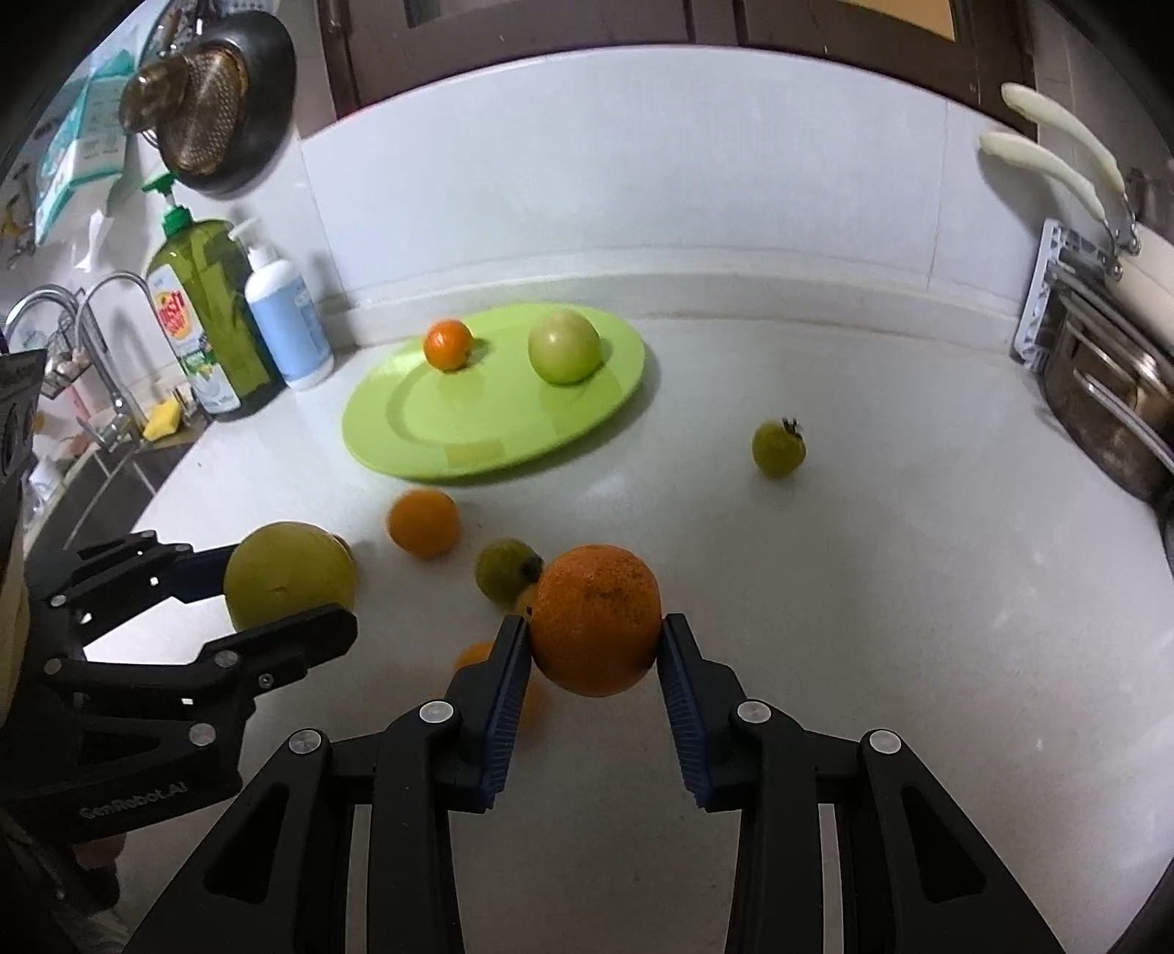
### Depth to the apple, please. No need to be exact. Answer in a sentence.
From where the picture was taken, the apple is about 272 millimeters away.

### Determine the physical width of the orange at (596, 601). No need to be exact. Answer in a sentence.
Side to side, the width of the orange at (596, 601) is about 31 millimeters.

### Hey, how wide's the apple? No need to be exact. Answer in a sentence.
Side to side, the width of the apple is about 48 millimeters.

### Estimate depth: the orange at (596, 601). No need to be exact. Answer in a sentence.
The z-distance from the camera to the orange at (596, 601) is 105 millimeters.

